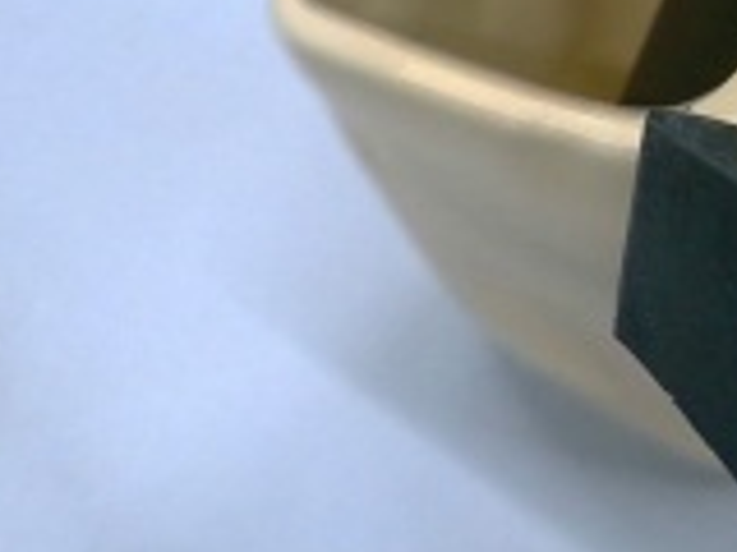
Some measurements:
Query: Along the viewing direction, how far away is the surface at x=642, y=2?
Result: 215 millimeters
Query: Please compute the straight-line distance between the surface at x=407, y=356 and the surface at x=237, y=466.
Result: 49 millimeters
Query: Depth reading at the surface at x=407, y=356?
Result: 245 millimeters
Query: How far back from the surface at x=356, y=34 is the surface at x=237, y=466 along the optical axis?
Result: 104 millimeters
Query: camera to the surface at x=389, y=333 distance pls
Result: 250 millimeters
Query: What is the depth value of the surface at x=292, y=310?
Result: 264 millimeters
Query: Please tell me the depth of the surface at x=545, y=434 as seen from the camera.
Result: 223 millimeters
